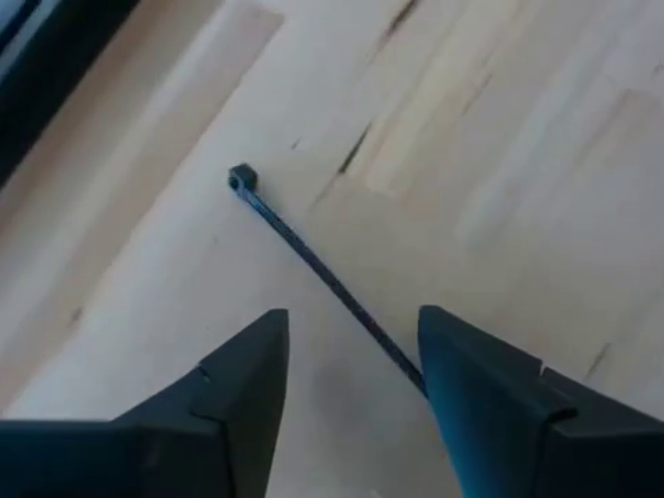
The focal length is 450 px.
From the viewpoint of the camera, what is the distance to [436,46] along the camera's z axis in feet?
0.431

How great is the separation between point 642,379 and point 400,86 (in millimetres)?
95

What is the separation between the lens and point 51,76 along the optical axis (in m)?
0.152

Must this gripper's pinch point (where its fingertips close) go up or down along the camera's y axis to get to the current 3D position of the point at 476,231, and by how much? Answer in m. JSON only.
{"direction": "up", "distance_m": 0.024}

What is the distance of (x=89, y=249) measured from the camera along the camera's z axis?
0.458ft

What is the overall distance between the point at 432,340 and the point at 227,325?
0.189ft

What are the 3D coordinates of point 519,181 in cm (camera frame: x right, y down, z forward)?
(4.8, -1.7, 11.7)

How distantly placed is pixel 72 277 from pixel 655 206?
0.163 metres

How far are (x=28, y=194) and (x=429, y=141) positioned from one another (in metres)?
0.135

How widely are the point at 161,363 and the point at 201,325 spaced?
0.016 metres

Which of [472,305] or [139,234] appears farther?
[139,234]

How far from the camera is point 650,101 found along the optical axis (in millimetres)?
115

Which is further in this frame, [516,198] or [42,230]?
[42,230]

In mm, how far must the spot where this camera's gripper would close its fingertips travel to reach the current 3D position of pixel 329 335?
10

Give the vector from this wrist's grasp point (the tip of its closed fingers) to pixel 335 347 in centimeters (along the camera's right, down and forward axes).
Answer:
(-0.4, 0.6, 0.7)

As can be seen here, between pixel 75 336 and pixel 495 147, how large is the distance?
0.134m

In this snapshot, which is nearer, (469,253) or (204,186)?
(469,253)

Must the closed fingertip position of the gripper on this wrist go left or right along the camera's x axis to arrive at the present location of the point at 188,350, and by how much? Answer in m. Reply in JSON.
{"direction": "left", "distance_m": 0.045}

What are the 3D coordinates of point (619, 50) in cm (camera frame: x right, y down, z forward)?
(7.5, -5.2, 12.0)

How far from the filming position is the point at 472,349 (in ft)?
0.270

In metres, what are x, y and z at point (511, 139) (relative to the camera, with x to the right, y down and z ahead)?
(0.047, -0.029, 0.120)

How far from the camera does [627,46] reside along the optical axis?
0.120 m

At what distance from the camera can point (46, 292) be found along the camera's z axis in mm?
139

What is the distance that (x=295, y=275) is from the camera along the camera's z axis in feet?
0.405

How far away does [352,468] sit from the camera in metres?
0.109
